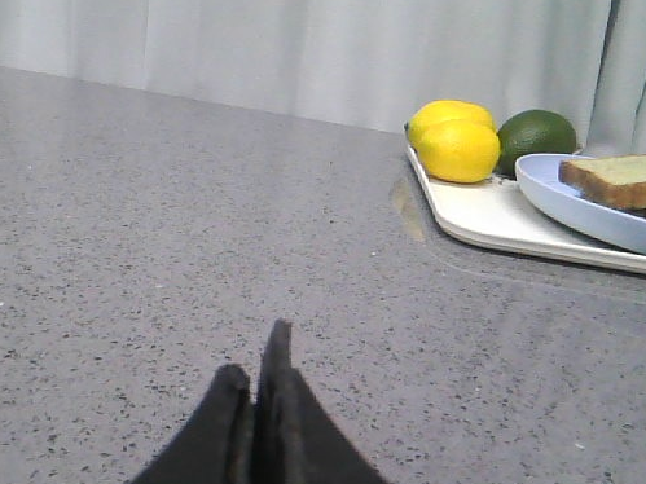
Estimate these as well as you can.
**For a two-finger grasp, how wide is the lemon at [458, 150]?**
It measures about 66 millimeters.

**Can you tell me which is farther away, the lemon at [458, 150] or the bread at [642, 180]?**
Looks like the lemon.

